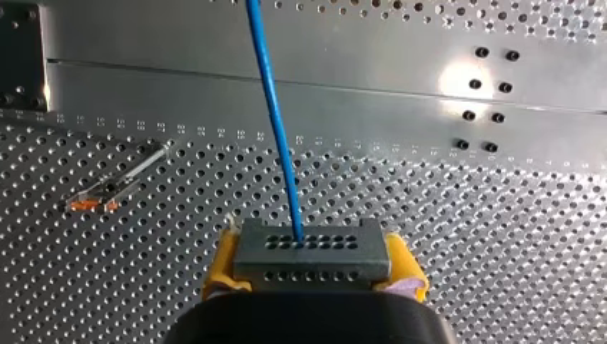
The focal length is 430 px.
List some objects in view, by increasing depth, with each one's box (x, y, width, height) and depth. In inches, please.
1. orange and metal tool: [66, 143, 101, 69], 12.0 in
2. black metal bracket: [0, 1, 47, 111], 16.2 in

